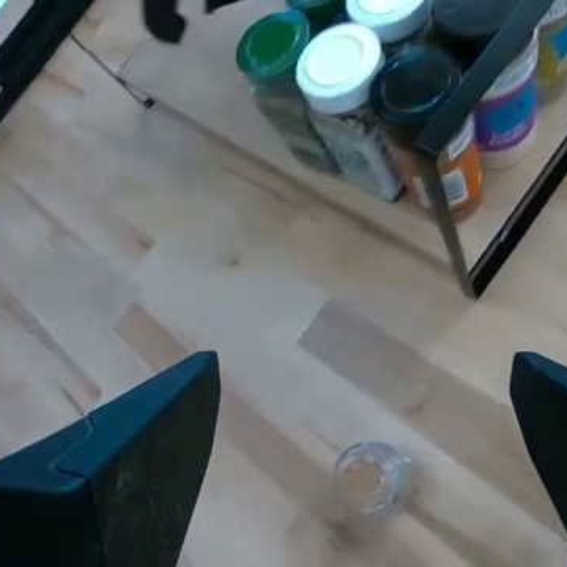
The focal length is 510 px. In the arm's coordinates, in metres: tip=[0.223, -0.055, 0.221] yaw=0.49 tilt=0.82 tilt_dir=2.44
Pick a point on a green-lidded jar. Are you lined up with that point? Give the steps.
Green-lidded jar: pixel (273, 41)
Going straight down, the gripper lands at: (480, 449)
Offset right in the picture ~ -0.070 m
Offset up in the picture ~ 0.203 m
Picture right, in the arm's axes = (cos(yaw), sin(yaw)) = (cos(0.49), sin(0.49)) = (0.882, 0.471)
Picture up, in the arm's axes = (-sin(yaw), cos(yaw)) = (-0.471, 0.882)
Move = offset right * picture right + offset up * picture up = -0.070 * (0.882, 0.471) + 0.203 * (-0.471, 0.882) = (-0.157, 0.146) m
Goal = tip + move = (0.223, -0.055) + (-0.157, 0.146) = (0.066, 0.091) m
Length of the move = sqrt((-0.157)**2 + 0.146**2) = 0.214 m
Lined up (within 0.02 m)? 0.214 >= 0.02, so no
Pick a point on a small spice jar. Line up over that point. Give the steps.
Small spice jar: pixel (556, 29)
Going straight down, the gripper lands at: (480, 449)
Offset right in the picture ~ 0.073 m
Offset up in the picture ~ 0.200 m
Picture right, in the arm's axes = (cos(yaw), sin(yaw)) = (cos(0.49), sin(0.49)) = (0.882, 0.471)
Picture up, in the arm's axes = (-sin(yaw), cos(yaw)) = (-0.471, 0.882)
Move = offset right * picture right + offset up * picture up = 0.073 * (0.882, 0.471) + 0.200 * (-0.471, 0.882) = (-0.030, 0.211) m
Goal = tip + move = (0.223, -0.055) + (-0.030, 0.211) = (0.193, 0.156) m
Length of the move = sqrt((-0.030)**2 + 0.211**2) = 0.213 m
Lined up already (within 0.02 m)? 0.213 >= 0.02, so no
